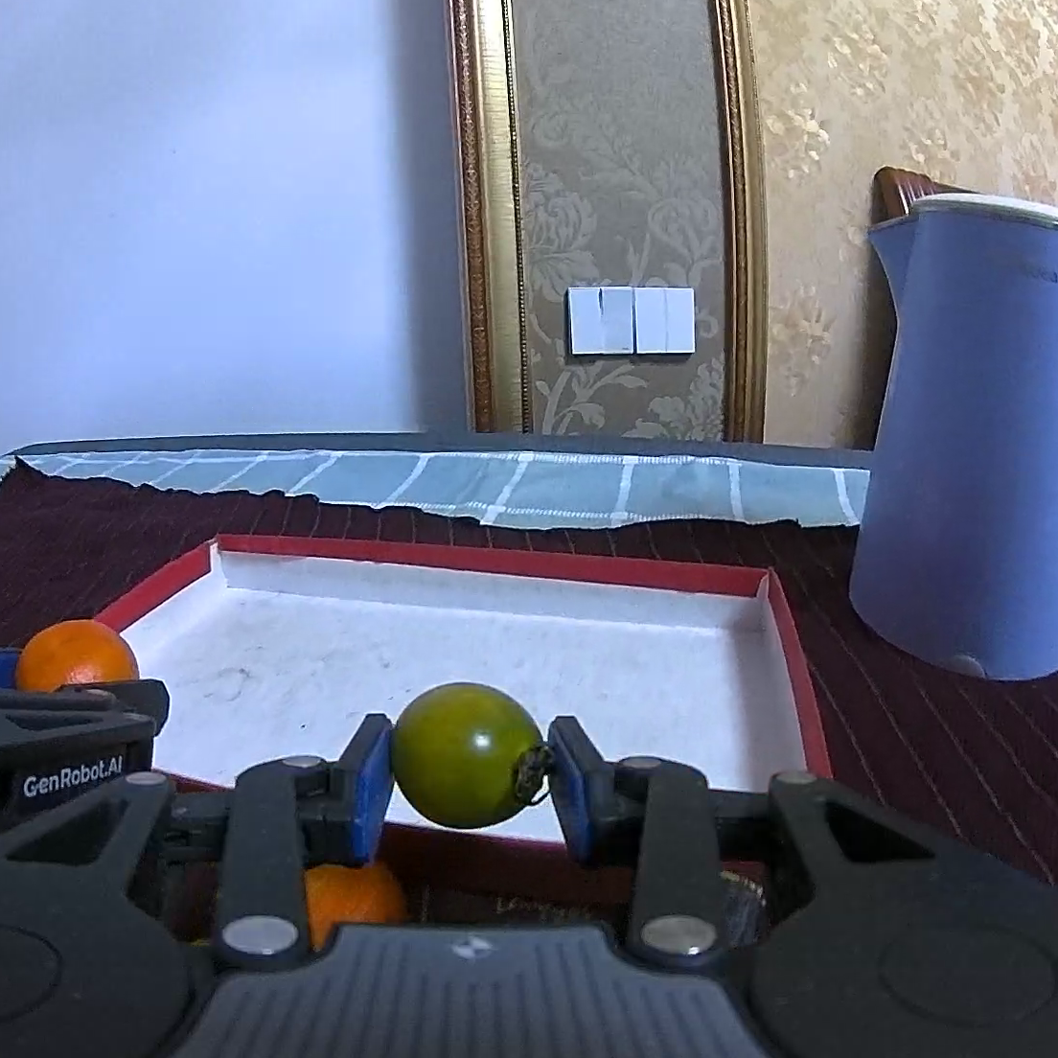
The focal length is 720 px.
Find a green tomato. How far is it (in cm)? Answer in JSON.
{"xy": [467, 756], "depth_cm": 12.8}
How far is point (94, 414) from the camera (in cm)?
102.7
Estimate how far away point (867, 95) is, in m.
0.816
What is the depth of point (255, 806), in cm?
8.3
